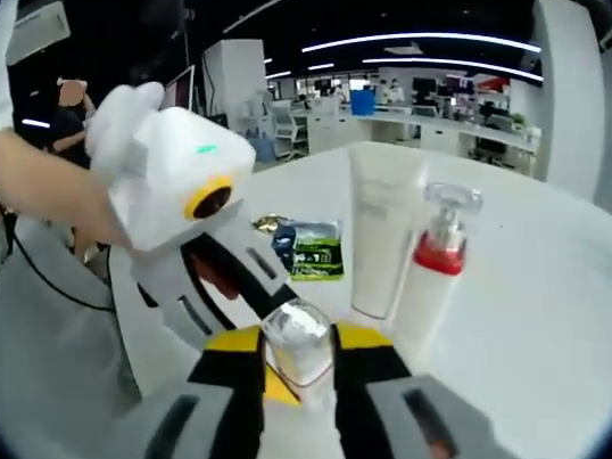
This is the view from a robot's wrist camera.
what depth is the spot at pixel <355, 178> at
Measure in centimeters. 16.9 centimeters.
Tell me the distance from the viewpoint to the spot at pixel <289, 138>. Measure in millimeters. 3340 millimeters.
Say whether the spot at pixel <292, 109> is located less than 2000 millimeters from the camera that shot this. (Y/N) N.
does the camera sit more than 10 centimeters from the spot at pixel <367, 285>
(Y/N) Y.
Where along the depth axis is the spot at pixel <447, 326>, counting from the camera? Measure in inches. 8.6 inches.
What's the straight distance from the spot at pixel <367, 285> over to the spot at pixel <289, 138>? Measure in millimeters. 3448 millimeters.
